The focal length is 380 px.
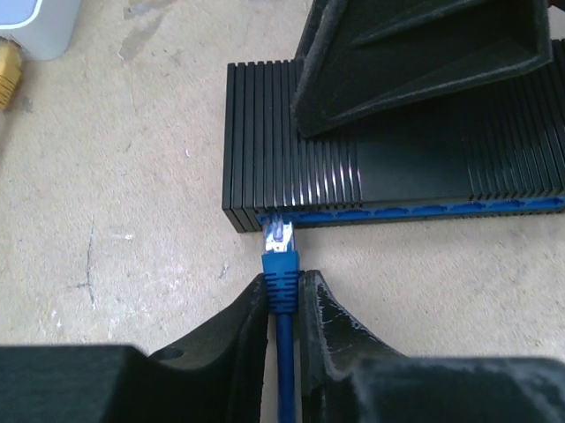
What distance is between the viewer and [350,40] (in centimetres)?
11.4

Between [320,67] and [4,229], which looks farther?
[4,229]

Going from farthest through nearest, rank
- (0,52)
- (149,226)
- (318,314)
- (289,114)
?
1. (0,52)
2. (149,226)
3. (289,114)
4. (318,314)

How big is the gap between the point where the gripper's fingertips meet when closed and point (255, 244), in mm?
22

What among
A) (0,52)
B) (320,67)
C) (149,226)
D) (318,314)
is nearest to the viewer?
(318,314)

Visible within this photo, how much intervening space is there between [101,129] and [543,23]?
0.184 m

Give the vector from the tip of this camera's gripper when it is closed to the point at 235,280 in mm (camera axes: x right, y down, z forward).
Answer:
(-22, 3, 9)

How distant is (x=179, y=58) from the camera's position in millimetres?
199

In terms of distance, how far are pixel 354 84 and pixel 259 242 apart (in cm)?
7.4

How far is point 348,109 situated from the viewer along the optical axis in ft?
0.426

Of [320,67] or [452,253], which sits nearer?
[320,67]

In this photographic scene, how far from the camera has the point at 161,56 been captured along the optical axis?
201 millimetres

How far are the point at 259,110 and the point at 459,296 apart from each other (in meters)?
0.106

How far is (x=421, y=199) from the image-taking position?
0.129m

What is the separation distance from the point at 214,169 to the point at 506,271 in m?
0.130

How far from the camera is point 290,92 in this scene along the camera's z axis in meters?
0.148

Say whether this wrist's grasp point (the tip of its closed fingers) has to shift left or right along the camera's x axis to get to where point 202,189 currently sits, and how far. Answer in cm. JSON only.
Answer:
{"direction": "left", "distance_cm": 3.8}

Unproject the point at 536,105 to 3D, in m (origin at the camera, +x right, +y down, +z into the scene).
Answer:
(0.095, -0.040, 0.134)

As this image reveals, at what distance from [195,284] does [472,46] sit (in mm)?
132

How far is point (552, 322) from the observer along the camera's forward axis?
0.135 m

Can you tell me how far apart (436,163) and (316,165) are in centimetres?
4.3

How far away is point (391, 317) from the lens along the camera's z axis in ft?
0.472

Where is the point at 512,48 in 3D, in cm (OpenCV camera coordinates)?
(6.8, -4.8, 10.6)

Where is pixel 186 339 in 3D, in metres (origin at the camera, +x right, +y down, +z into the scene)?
(-0.020, 0.027, 0.082)

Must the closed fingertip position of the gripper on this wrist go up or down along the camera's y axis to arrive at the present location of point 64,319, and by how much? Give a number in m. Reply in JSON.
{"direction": "down", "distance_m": 0.019}

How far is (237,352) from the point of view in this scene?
7.6cm
